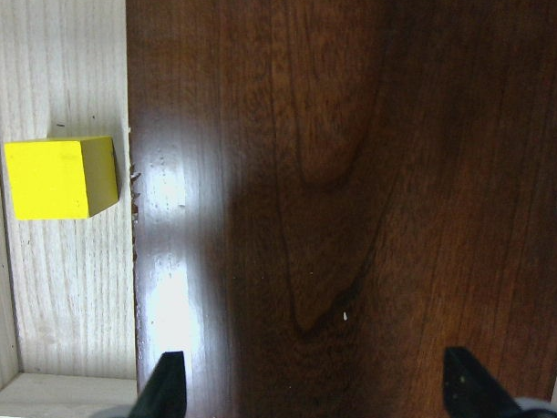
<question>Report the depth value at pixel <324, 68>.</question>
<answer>218 mm.</answer>
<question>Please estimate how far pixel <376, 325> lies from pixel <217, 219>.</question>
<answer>113 mm.</answer>
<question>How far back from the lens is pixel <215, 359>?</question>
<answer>253 mm.</answer>
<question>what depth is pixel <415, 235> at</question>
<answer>239 mm.</answer>
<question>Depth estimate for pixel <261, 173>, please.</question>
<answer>229 mm.</answer>
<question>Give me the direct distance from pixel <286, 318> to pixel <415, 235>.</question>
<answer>88 mm.</answer>
